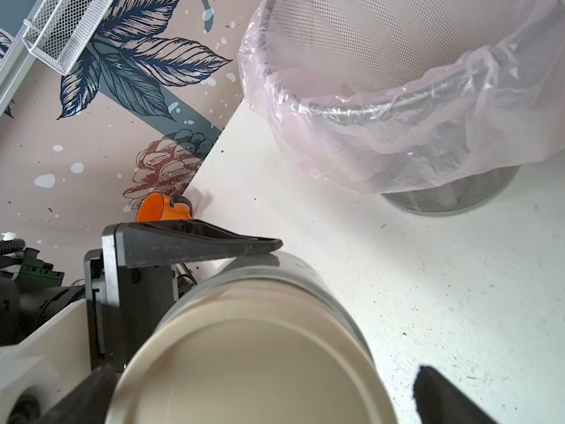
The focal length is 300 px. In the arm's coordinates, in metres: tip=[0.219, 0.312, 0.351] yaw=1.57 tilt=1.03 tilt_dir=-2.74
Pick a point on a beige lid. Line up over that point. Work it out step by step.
Beige lid: pixel (248, 410)
Going straight down, the gripper lands at: (264, 382)
Gap right in the picture ~ 0.002 m
Gap up in the picture ~ -0.006 m
Picture right, in the arm's axes = (cos(yaw), sin(yaw)) = (cos(1.57), sin(1.57)) = (0.001, 1.000)
Picture up, in the arm's axes = (-sin(yaw), cos(yaw)) = (-1.000, 0.001)
Move = gap right * picture right + gap up * picture up = 0.002 * (0.001, 1.000) + (-0.006) * (-1.000, 0.001) = (0.006, 0.002) m
Goal = tip + move = (0.219, 0.312) + (0.006, 0.002) = (0.225, 0.314) m
Distance to move = sqrt(0.006**2 + 0.002**2) = 0.006 m
Lined up before moving (within 0.02 m)? 0.006 < 0.02, so yes
